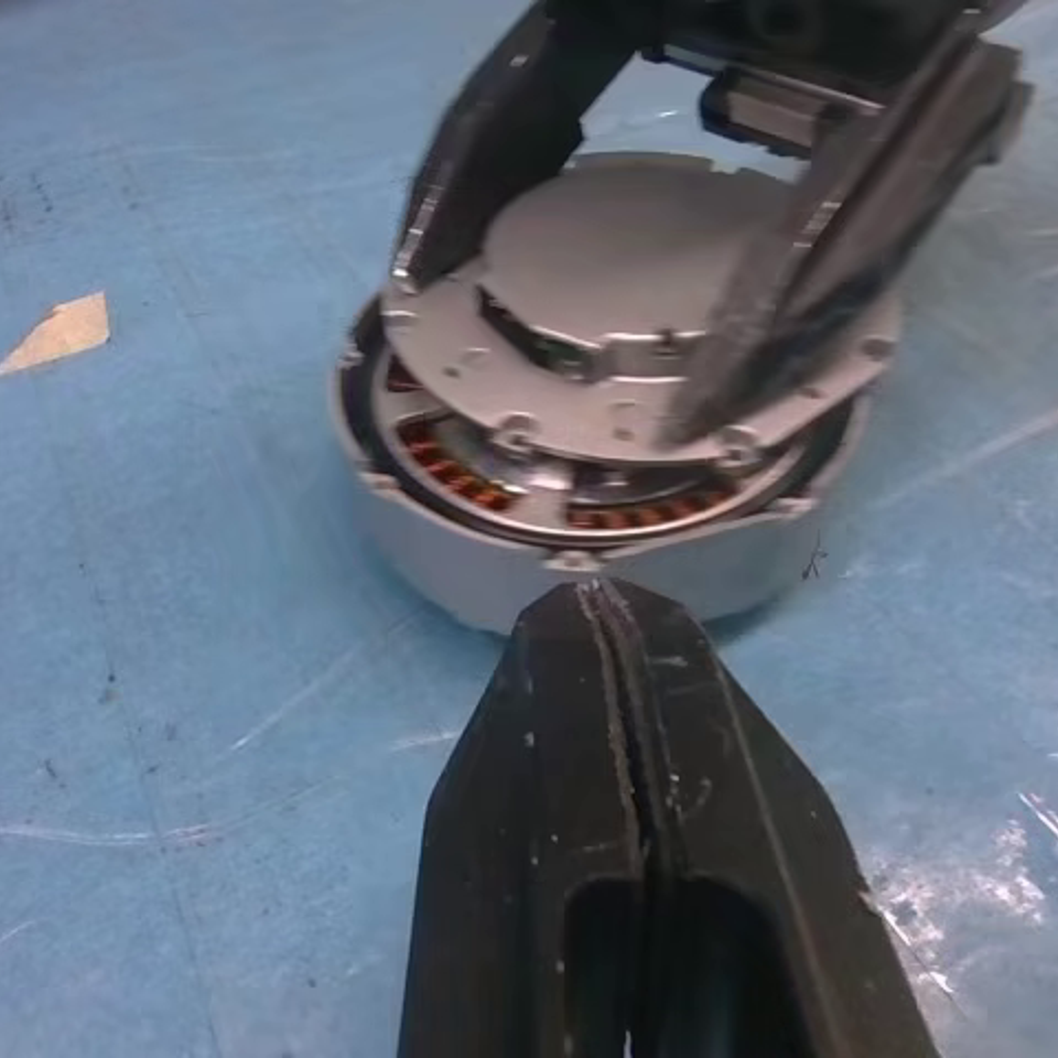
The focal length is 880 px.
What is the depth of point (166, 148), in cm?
29.5
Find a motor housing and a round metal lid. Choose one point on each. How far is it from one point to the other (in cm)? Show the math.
Motor housing: pixel (547, 552), depth ≈ 13.3 cm
Round metal lid: pixel (638, 285), depth ≈ 14.4 cm
Gap in the image plane ≈ 4.7 cm
Depth gap = 14.4 - 13.3 = 1.1 cm
Distance = sqrt(gap in the image plane^2 + depth gap^2) = sqrt(4.7^2 + 1.1^2) = 4.8 cm
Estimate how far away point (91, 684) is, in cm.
15.0
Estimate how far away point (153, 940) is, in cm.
12.2
